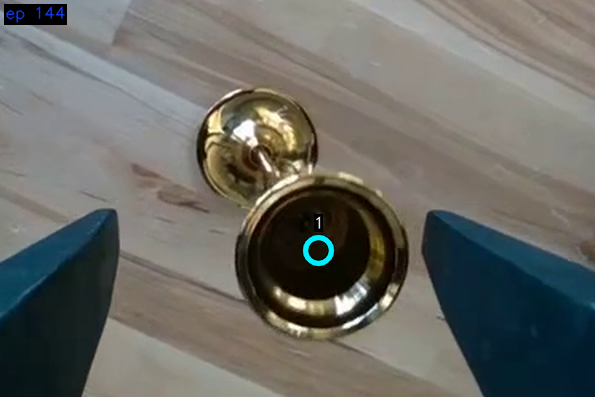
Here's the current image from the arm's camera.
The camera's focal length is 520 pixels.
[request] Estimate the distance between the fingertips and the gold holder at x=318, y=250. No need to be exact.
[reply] From the end effector fingertips to the gold holder at x=318, y=250 it is 1 cm.
